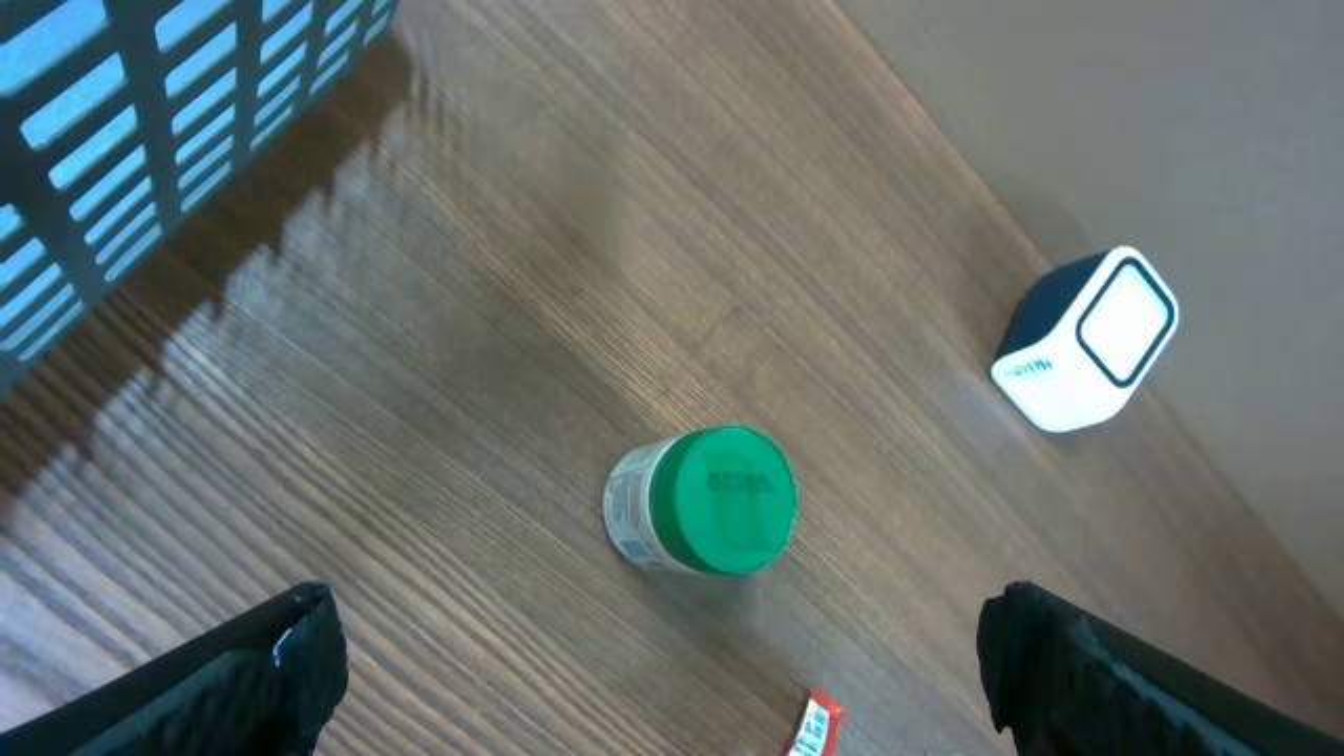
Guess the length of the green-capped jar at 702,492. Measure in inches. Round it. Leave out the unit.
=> 4
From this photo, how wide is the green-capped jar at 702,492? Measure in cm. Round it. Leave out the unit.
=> 6
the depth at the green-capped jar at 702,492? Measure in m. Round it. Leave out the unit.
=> 0.30
